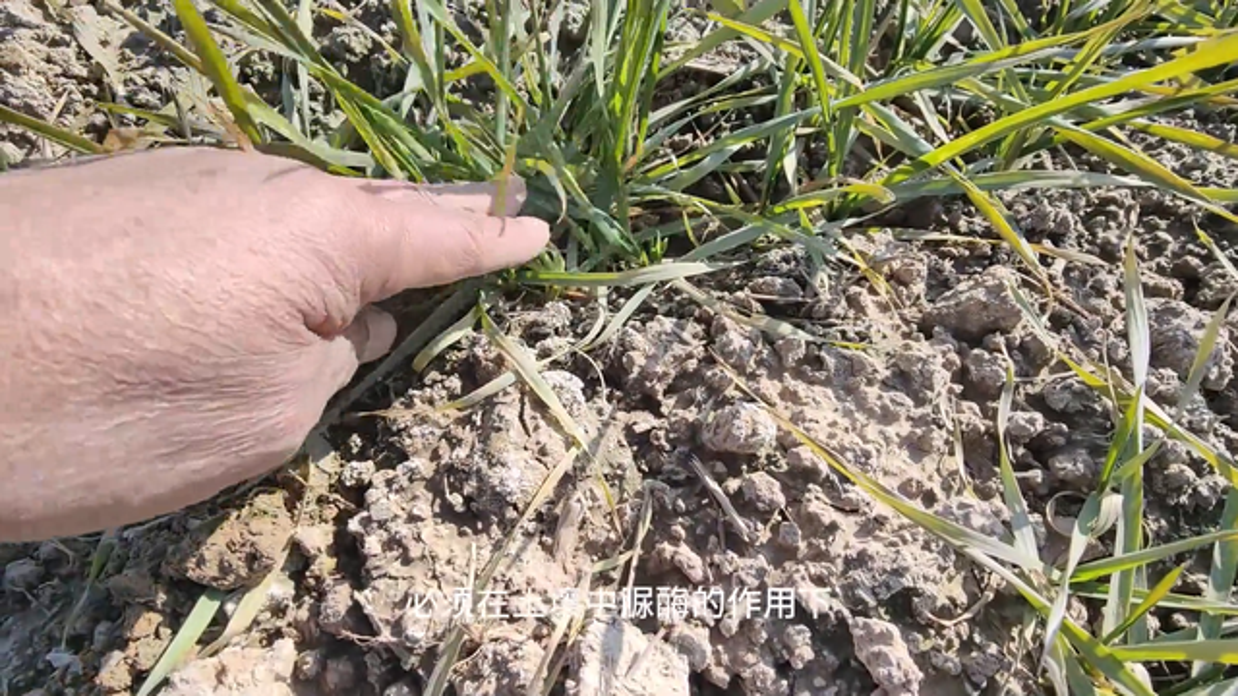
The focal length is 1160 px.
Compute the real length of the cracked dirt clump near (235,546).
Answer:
39 millimeters
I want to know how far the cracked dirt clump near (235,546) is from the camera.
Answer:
344 millimeters
